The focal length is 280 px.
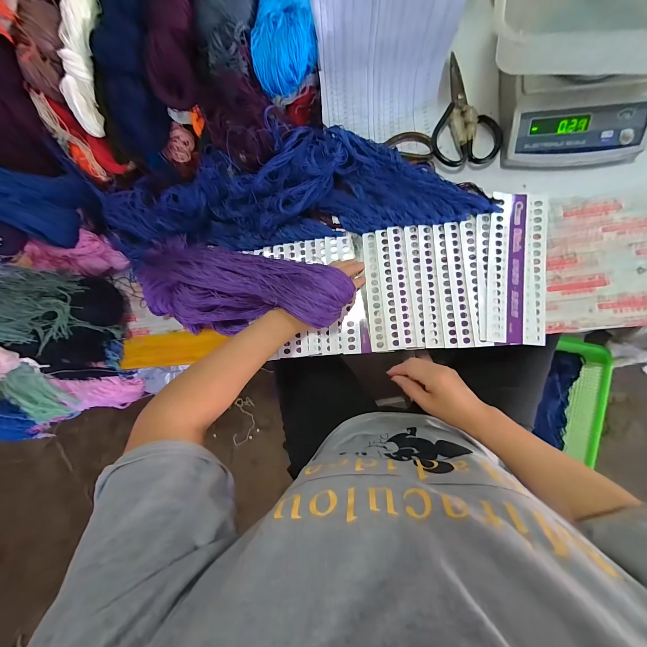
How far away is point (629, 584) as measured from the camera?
0.19 m

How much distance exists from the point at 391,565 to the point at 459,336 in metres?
0.34

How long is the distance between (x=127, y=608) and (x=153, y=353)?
476 millimetres

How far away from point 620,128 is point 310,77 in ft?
1.57

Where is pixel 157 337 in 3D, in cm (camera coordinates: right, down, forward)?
(-34.1, 2.9, 57.1)

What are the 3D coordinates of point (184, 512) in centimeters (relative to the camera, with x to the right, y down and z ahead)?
(-12.0, 16.2, 23.9)

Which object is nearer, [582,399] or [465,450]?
[465,450]

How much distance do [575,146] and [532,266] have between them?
18.9cm

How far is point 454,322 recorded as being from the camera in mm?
447

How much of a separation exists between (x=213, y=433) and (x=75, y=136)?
1.08 metres

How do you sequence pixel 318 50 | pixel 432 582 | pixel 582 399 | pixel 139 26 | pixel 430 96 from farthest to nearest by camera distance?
pixel 582 399
pixel 430 96
pixel 318 50
pixel 139 26
pixel 432 582

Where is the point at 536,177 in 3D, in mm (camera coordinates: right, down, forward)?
(344, -236, 451)

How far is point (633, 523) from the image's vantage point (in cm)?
24.7

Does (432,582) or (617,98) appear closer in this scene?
(432,582)

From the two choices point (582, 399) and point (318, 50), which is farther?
point (582, 399)

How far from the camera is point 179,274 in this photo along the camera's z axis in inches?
18.33

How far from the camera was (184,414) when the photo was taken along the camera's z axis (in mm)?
344

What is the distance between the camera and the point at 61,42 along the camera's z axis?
0.38 meters

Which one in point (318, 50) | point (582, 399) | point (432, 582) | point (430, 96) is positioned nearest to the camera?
point (432, 582)

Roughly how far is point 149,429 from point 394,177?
51.2 centimetres

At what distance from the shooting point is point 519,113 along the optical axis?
0.42 m

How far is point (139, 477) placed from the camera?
0.845 feet

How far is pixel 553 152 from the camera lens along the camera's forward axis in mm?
430
